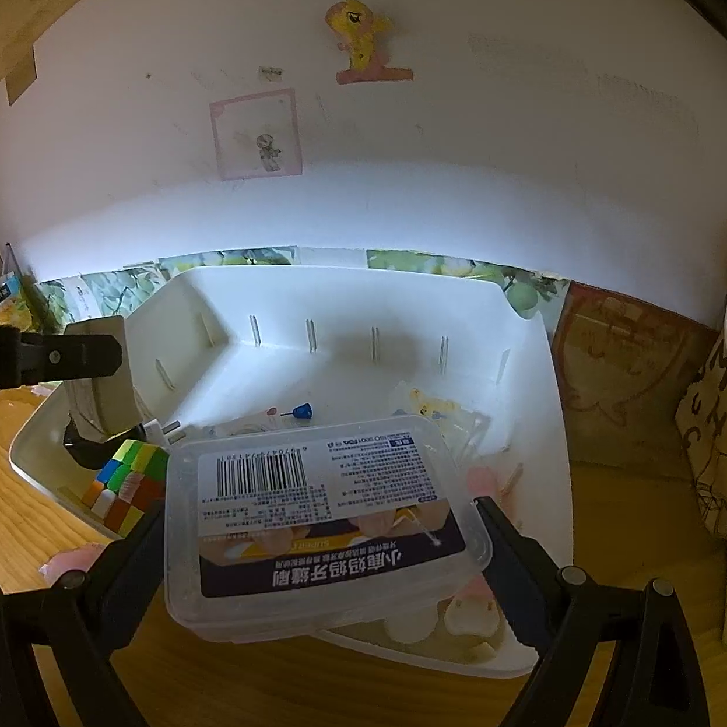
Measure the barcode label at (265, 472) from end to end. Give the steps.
Actual size ≈ 2.6 cm
Edge pixels: (216, 478), (303, 468)
Size in the image = √((303 - 216)² + (478 - 468)²) = 88 px
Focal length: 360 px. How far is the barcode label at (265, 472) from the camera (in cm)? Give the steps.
Depth = focal length × actual size / size in the image = 360 × 2.6 / 88 = 10.6 cm
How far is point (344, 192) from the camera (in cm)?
23.0
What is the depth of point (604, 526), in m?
0.180
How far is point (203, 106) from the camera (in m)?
0.201
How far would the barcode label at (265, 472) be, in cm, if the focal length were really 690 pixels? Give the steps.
Depth = focal length × actual size / size in the image = 690 × 2.6 / 88 = 20.4 cm
